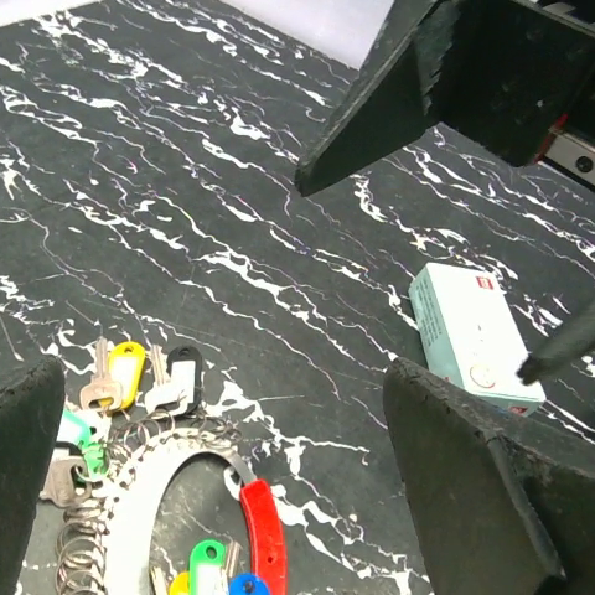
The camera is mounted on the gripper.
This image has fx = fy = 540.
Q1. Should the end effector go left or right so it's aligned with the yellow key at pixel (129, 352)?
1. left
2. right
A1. 1. left

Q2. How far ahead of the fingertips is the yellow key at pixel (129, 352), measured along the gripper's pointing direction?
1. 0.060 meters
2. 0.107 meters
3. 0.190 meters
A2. 2. 0.107 meters

